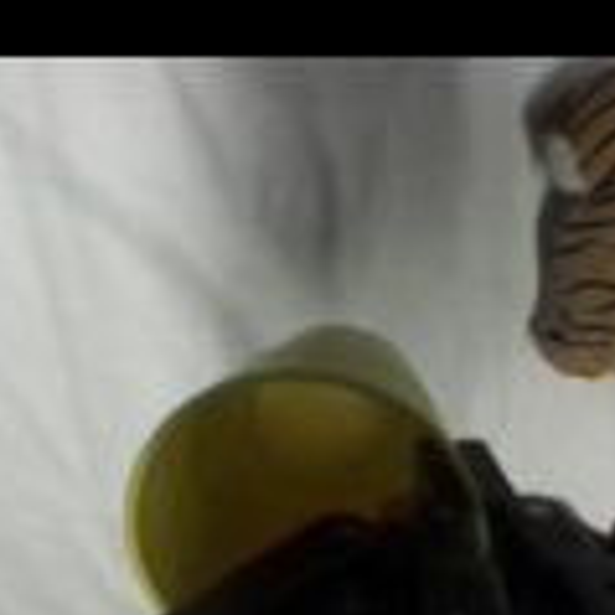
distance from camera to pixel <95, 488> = 373 mm
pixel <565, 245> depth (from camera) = 284 mm
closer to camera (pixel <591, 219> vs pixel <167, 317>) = pixel <591, 219>
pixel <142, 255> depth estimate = 333 mm
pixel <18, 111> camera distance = 316 mm
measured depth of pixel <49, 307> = 342 mm
